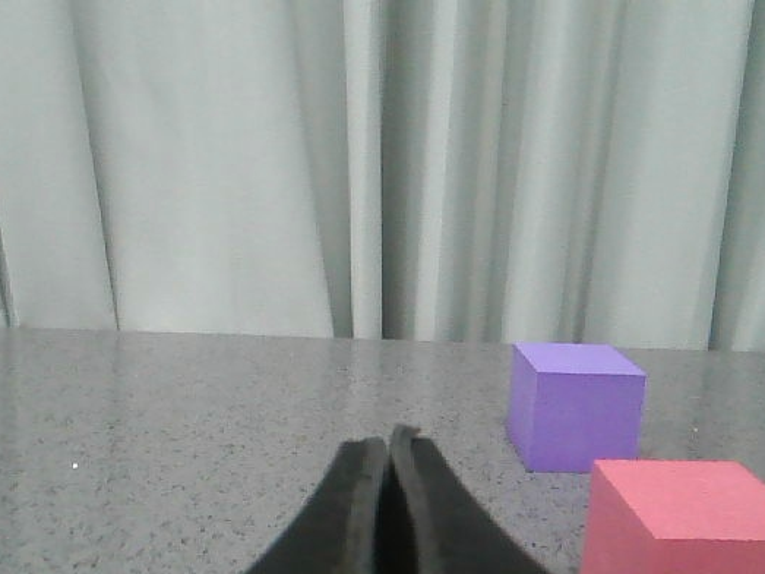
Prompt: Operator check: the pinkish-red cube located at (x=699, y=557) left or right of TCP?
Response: Right.

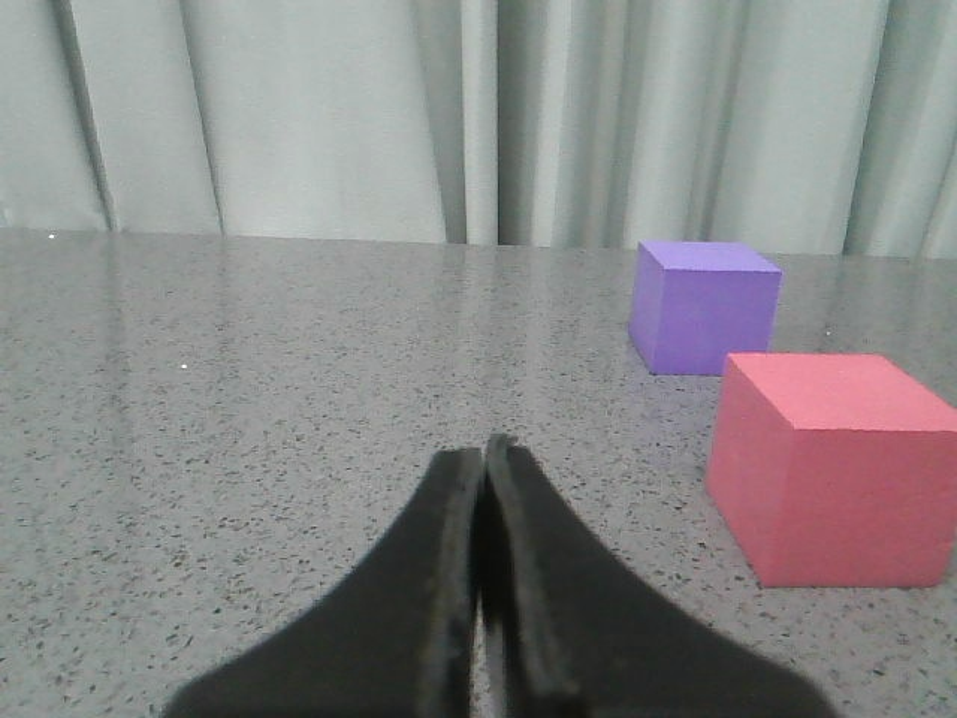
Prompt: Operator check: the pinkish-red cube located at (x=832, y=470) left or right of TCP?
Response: Right.

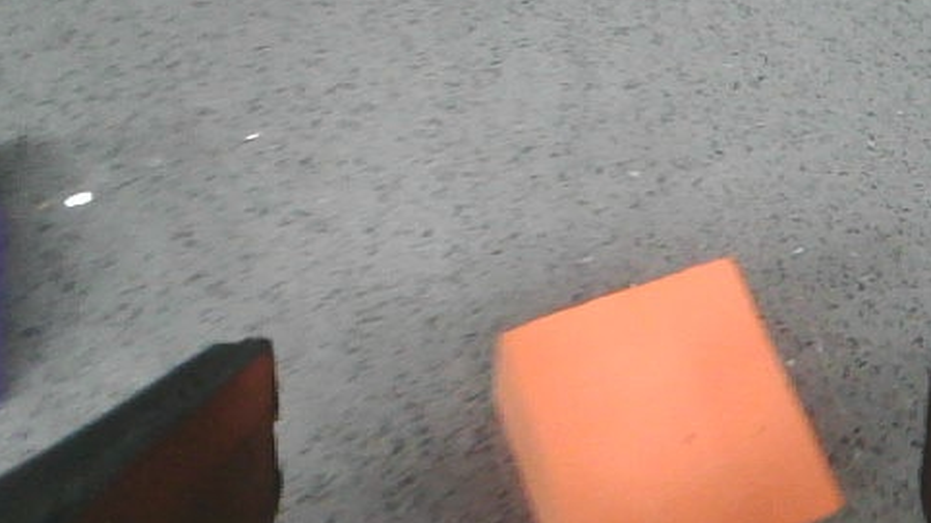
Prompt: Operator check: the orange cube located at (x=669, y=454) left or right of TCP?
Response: Right.

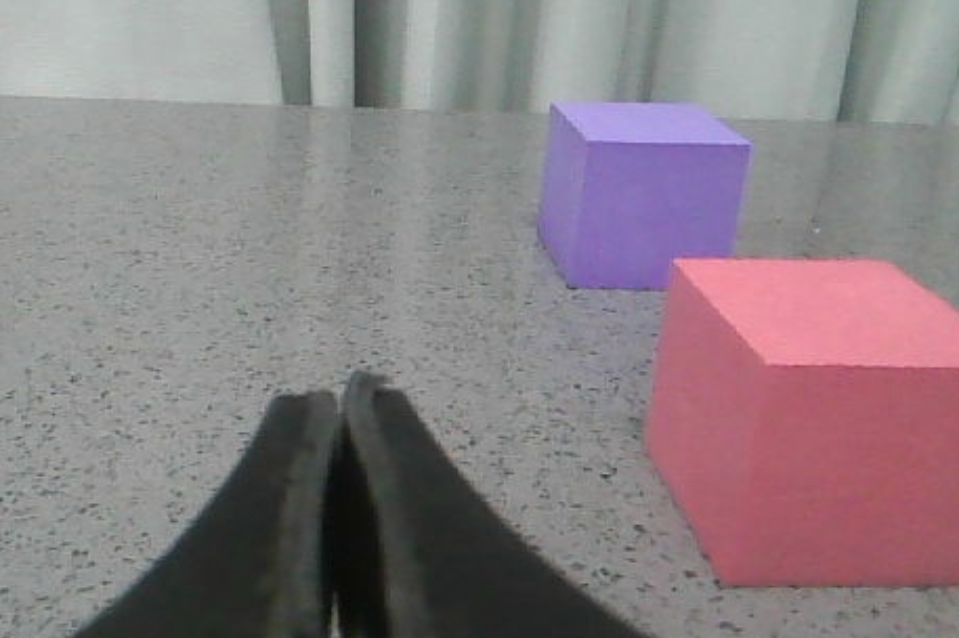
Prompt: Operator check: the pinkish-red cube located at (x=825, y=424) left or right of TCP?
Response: Right.

